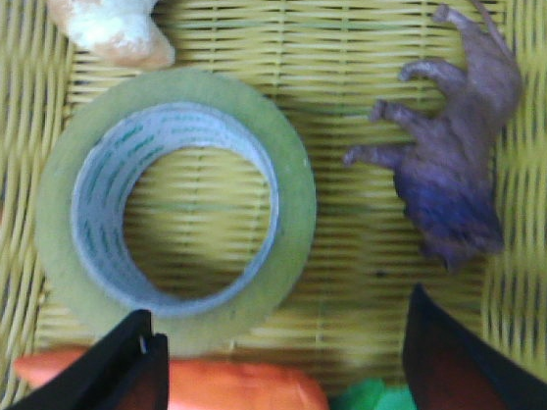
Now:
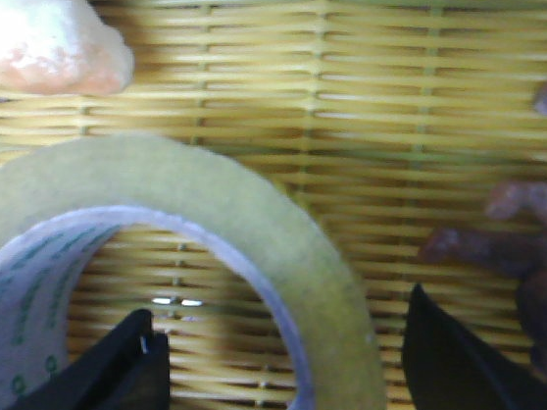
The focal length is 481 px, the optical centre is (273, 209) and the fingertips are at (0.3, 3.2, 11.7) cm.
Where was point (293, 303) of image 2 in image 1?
[268, 147]
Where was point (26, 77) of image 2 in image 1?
[120, 53]
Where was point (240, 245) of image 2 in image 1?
[241, 119]
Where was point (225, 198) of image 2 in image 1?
[233, 96]
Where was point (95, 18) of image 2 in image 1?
[156, 27]
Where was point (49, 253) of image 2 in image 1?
[129, 147]
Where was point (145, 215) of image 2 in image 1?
[191, 108]
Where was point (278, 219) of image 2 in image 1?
[260, 106]
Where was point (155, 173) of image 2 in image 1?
[197, 86]
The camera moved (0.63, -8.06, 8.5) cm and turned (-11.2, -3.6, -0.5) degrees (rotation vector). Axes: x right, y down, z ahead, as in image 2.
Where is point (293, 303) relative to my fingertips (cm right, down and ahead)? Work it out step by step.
Match in image 1: (268, 147)
Lens distortion: small
Without the rotation = (268, 147) rotated by (11.2, 3.6, 0.5) degrees = (300, 48)
Parallax in y = 48 - 303 = -255 px
Pixels from centre = 48 - 209 = -161 px
Depth = (focal length * move down - pixels from centre * move ahead) / parallax = (481 * (-8.06) - (-161) * 8.5) / (-255) = (-3876.86 - (-1368.5)) / (-255) = -2508.36 / (-255) = 9.8 cm
Right of the camera = (x - centre x) * depth / focal length = (293 - 273) * 9.8 / 481 = 0.4 cm
Down from the camera = (y - centre y) * depth / focal length = (303 - 209) * 9.8 / 481 = 1.9 cm
From the fingertips = (right, down, depth) - fingertips = (0.4, 1.9, 9.8) - (0.3, 3.2, 11.7) = (0.1, -1.3, -1.9) cm
Between the fingers? no
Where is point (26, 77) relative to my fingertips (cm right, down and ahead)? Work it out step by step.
Match in image 1: (120, 53)
Lens distortion: small
Without the rotation = (120, 53) rotated by (11.2, 3.6, 0.5) degrees = (143, -57)
Parallax in y = -57 - 77 = -134 px
Pixels from centre = -57 - 209 = -266 px
Depth = (focal length * move down - pixels from centre * move ahead) / parallax = (481 * (-8.06) - (-266) * 8.5) / (-134) = (-3876.86 - (-2261)) / (-134) = -1615.86 / (-134) = 12.1 cm
Right of the camera = (x - centre x) * depth / focal length = (26 - 273) * 12.1 / 481 = -6.2 cm
Down from the camera = (y - centre y) * depth / focal length = (77 - 209) * 12.1 / 481 = -3.3 cm
From the fingertips = (right, down, depth) - fingertips = (-6.2, -3.3, 12.1) - (0.3, 3.2, 11.7) = (-6.5, -6.5, 0.4) cm
Between the fingers? no
